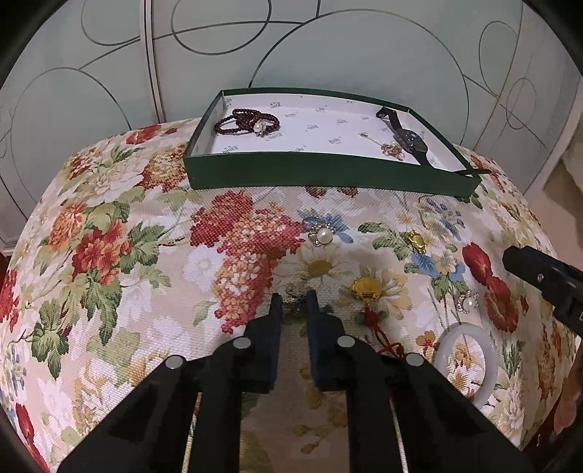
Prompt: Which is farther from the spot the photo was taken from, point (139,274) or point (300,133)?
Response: Point (300,133)

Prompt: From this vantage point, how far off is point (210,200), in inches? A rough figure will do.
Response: Approximately 7 inches

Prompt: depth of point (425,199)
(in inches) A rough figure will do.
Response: Approximately 8 inches

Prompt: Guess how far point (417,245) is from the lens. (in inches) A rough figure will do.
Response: Approximately 6 inches

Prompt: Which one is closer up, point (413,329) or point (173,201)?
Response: Point (413,329)

